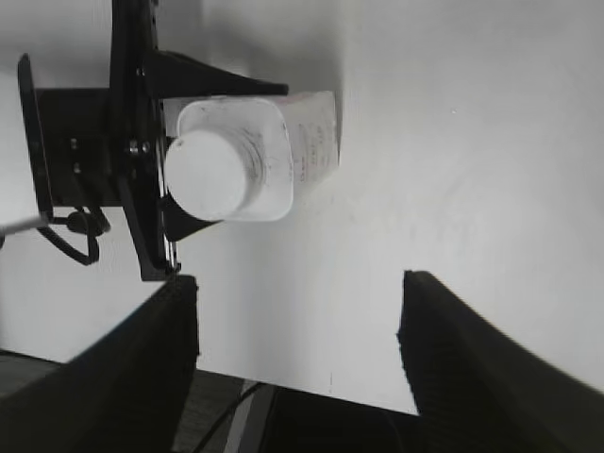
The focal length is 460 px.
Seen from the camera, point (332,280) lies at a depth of 33.9 cm.
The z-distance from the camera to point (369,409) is 42.8 cm.
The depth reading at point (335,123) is 29.5 cm.
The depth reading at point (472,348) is 8.2 cm.
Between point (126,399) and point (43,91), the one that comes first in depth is point (126,399).
